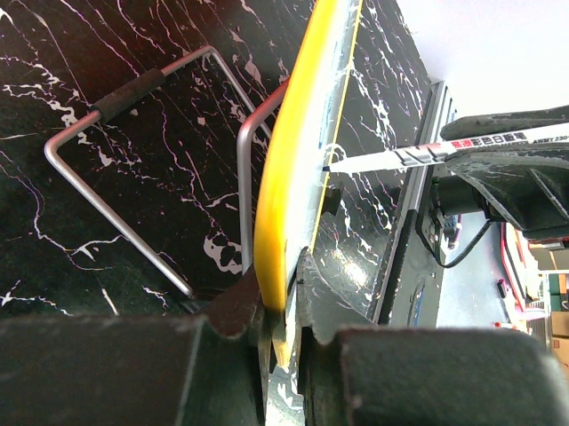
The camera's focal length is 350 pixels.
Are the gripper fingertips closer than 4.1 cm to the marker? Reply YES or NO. NO.
